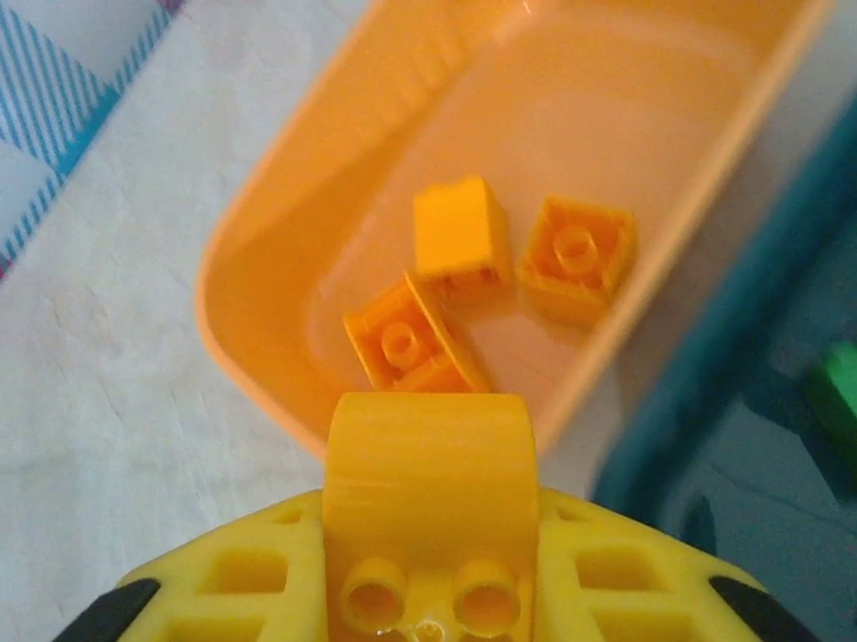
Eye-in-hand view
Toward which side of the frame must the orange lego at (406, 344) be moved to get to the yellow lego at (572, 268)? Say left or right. right
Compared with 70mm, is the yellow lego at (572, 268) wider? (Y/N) N
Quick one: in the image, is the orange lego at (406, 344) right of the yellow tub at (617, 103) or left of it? left
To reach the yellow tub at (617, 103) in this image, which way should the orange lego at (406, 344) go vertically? up
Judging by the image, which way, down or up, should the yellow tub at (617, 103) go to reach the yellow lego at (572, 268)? down
